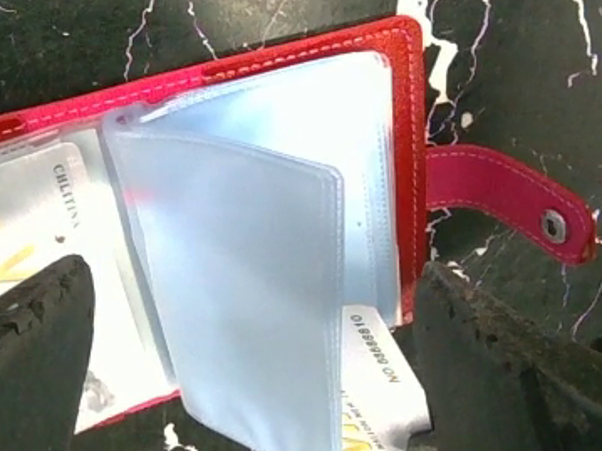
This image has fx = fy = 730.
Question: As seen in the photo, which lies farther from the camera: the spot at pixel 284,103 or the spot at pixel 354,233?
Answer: the spot at pixel 354,233

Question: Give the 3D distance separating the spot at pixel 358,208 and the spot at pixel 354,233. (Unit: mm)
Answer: 8 millimetres

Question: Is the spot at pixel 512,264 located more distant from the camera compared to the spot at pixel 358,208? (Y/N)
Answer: Y

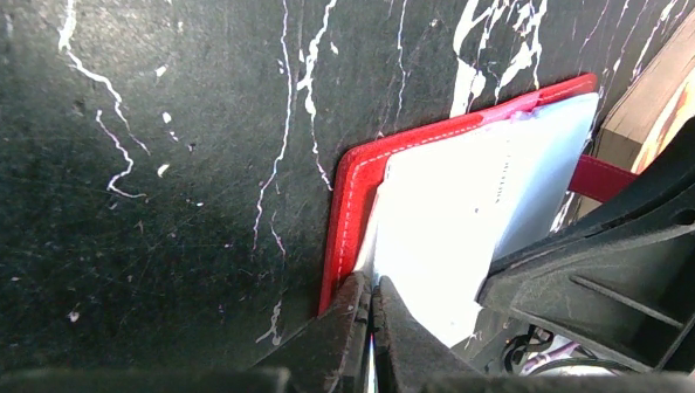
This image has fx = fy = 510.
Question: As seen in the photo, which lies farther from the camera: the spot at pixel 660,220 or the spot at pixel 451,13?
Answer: the spot at pixel 660,220

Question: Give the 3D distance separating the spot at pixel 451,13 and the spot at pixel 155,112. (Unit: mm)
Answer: 79 millimetres

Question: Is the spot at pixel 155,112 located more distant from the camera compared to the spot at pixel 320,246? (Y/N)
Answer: N

